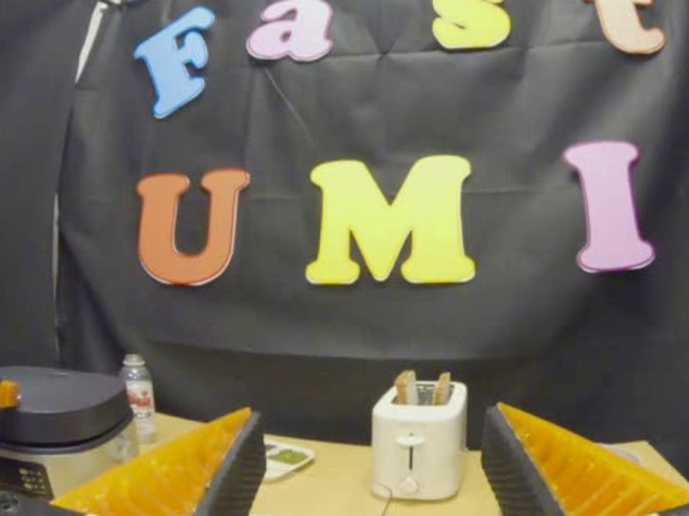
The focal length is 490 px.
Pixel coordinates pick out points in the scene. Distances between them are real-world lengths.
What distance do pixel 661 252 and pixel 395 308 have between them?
1.907ft

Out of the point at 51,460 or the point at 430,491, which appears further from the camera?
the point at 430,491

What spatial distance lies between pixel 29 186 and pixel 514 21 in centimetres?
138.0

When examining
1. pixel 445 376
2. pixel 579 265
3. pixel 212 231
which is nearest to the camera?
pixel 445 376

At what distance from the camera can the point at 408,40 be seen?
3.468 ft

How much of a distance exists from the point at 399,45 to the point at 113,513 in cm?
119.0

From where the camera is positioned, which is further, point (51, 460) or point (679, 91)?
point (679, 91)

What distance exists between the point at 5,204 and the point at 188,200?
58.2 centimetres

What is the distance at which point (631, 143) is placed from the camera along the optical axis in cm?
86.0

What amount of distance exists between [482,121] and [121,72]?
100.5cm

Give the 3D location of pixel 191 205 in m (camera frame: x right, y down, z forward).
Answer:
(-0.366, -0.136, 1.087)

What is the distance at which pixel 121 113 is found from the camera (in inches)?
44.83

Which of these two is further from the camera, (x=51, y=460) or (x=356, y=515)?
(x=356, y=515)

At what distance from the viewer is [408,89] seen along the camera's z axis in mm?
1036

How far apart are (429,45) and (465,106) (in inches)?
8.47

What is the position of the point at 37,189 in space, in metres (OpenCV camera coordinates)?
(-0.846, -0.196, 1.104)

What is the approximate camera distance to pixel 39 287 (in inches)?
42.06

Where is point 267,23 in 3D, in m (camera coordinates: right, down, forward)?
(-0.219, -0.720, 1.141)

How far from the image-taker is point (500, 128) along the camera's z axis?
3.234 feet

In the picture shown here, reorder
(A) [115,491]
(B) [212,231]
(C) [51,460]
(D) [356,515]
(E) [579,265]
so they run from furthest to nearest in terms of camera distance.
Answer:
(B) [212,231] → (E) [579,265] → (D) [356,515] → (C) [51,460] → (A) [115,491]

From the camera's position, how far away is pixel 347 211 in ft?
3.425

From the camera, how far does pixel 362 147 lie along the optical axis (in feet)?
3.470

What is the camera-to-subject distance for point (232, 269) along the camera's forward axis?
3.469ft
